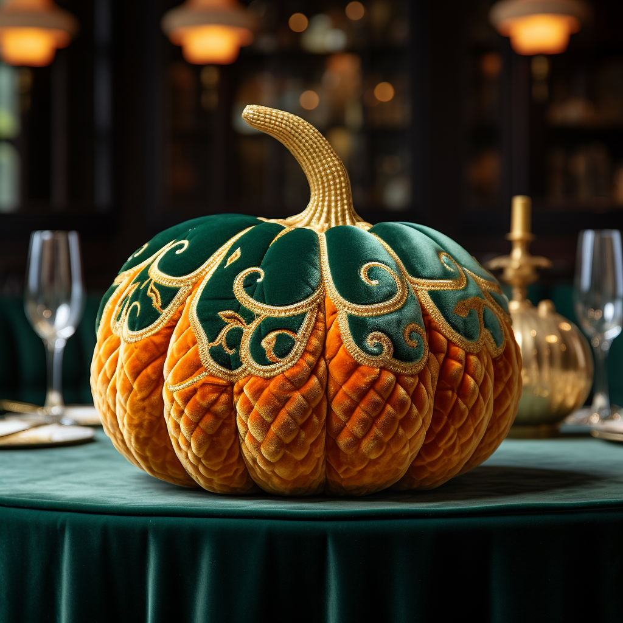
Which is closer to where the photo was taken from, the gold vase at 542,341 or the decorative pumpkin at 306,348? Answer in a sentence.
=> Of the gold vase at 542,341 and the decorative pumpkin at 306,348, the lower depth value goes to the decorative pumpkin.
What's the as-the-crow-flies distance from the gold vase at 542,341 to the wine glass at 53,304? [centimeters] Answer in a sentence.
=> A straight line from the gold vase at 542,341 to the wine glass at 53,304 would be 58.0 centimetres long.
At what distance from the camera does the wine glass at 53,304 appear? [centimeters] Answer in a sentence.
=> The camera is separated from the wine glass at 53,304 by 153.3 centimetres.
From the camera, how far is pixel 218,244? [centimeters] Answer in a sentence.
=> Measured from the camera, pixel 218,244 is 112.8 centimetres away.
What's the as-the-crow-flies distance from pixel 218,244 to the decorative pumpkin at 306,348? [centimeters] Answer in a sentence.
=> The segment joining pixel 218,244 and the decorative pumpkin at 306,348 has a length of 14.3 centimetres.
